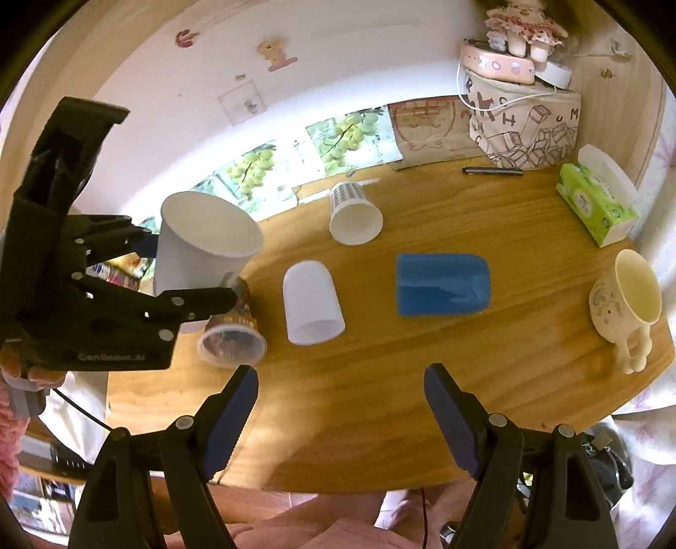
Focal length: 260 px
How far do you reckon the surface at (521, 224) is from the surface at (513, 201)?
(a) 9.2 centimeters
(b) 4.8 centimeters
b
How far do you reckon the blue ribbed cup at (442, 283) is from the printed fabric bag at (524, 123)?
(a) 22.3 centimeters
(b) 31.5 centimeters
b
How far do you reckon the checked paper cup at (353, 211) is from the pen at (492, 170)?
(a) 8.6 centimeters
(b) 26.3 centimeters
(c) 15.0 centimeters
b
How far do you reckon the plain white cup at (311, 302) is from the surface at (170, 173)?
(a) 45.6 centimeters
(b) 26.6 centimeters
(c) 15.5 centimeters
a
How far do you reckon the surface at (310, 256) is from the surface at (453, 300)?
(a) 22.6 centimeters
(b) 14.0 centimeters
a
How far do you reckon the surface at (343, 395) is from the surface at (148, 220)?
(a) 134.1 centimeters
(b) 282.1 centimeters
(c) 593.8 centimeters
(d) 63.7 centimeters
d
